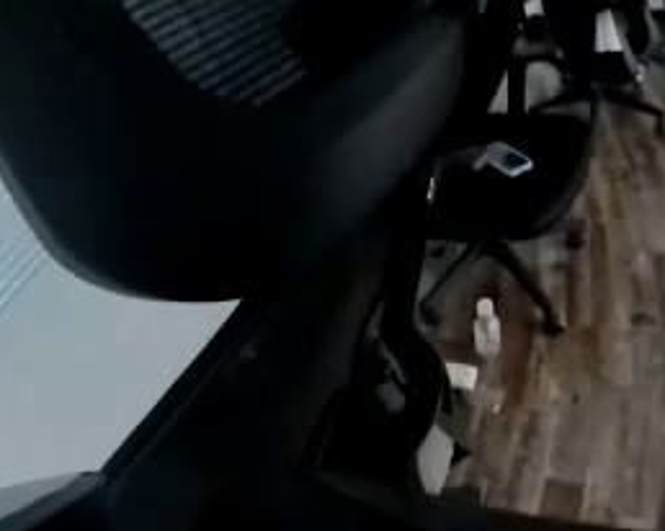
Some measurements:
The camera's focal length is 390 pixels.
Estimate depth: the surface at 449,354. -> 1.281 metres
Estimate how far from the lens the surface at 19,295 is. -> 0.565 metres
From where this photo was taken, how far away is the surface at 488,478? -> 0.971 metres
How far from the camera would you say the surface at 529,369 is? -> 1.159 metres
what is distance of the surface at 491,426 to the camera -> 1.070 metres
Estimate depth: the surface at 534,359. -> 1.178 metres
